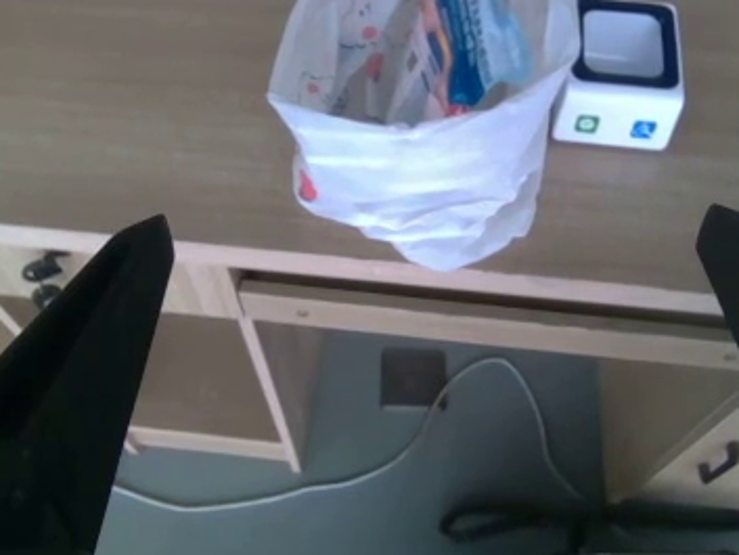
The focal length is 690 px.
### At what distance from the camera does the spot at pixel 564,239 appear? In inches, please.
Roughly 20.2 in from the viewpoint.

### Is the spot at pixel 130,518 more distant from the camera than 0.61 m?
yes

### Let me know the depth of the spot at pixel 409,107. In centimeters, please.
Its depth is about 50.9 cm.

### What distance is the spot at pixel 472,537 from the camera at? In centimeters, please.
The depth is 106.4 cm.

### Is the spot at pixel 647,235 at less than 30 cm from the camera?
no

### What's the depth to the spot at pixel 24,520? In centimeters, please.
Approximately 8.1 cm.

